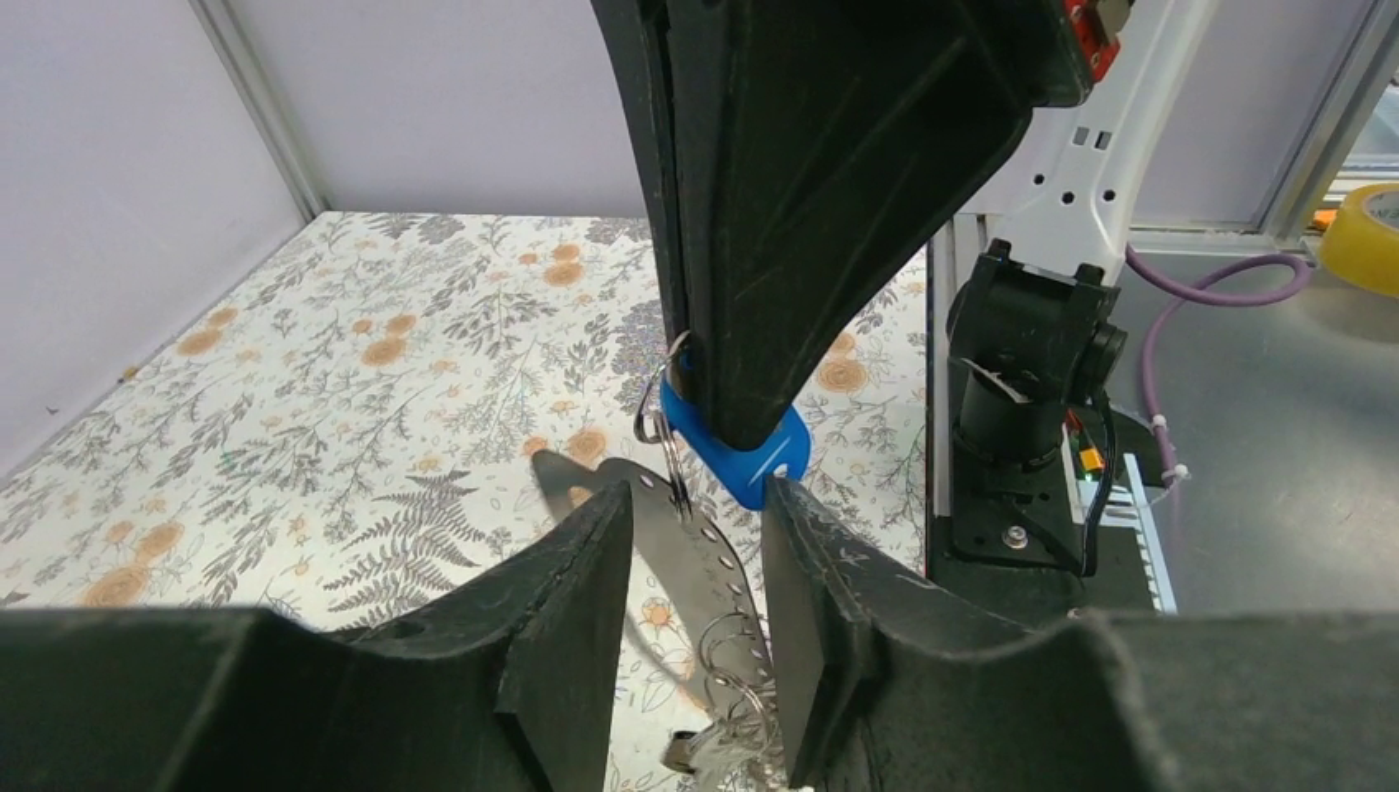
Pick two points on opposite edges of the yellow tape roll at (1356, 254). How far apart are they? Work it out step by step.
True size ~ 8.1 cm
Edge pixels: (1358, 190), (1358, 286)
Apparent size = 286 - 190 = 96 px
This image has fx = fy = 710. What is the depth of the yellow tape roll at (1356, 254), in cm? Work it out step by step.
Distance = focal length * true size / apparent size = 710 * 8.1 / 96 = 59.9 cm
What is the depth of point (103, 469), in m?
0.558
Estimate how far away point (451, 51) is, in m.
0.711
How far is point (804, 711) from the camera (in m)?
0.087
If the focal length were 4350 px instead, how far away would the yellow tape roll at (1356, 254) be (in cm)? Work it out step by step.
Distance = focal length * true size / apparent size = 4350 * 8.1 / 96 = 367.0 cm
